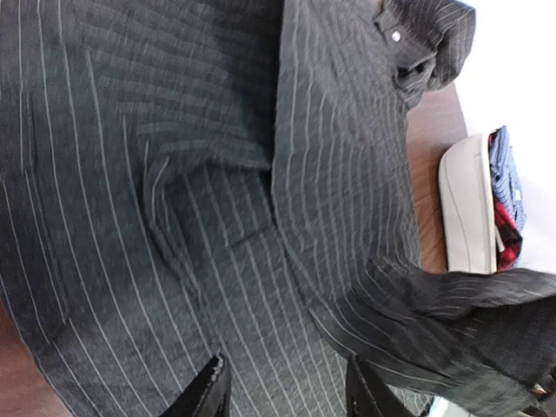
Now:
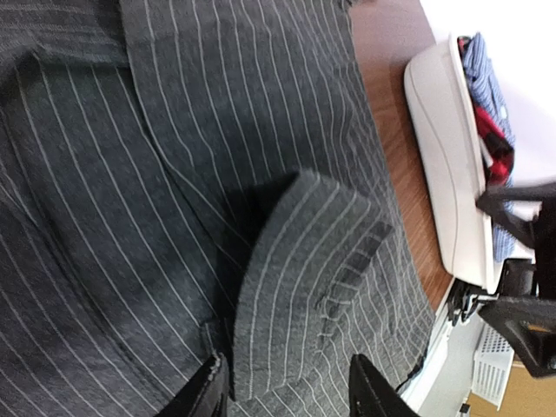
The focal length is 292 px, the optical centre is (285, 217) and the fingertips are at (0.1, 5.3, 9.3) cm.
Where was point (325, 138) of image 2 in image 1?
[381, 229]
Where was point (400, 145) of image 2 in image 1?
[431, 228]
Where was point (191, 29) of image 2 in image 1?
[316, 149]
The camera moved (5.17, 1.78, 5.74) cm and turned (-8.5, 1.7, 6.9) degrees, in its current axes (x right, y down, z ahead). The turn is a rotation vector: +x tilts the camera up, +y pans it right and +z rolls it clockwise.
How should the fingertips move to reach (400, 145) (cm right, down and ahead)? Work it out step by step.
Match in image 1: (431, 228)
Lens distortion: too large to triangulate
Estimated depth: about 28.8 cm
Right of the camera: about 12.3 cm
Down from the camera: about -7.6 cm
Offset = (right, down, depth) - fingertips = (12.3, -7.6, 28.8) - (0.1, 5.3, 9.3) = (12.2, -12.9, 19.5) cm
Between the fingers? no
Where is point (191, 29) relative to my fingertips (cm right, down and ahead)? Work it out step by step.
Match in image 1: (316, 149)
Lens distortion: too large to triangulate
Estimated depth: about 11.5 cm
Right of the camera: about -4.5 cm
Down from the camera: about -8.9 cm
Offset = (right, down, depth) - fingertips = (-4.5, -8.9, 11.5) - (0.1, 5.3, 9.3) = (-4.6, -14.2, 2.2) cm
Between the fingers? no
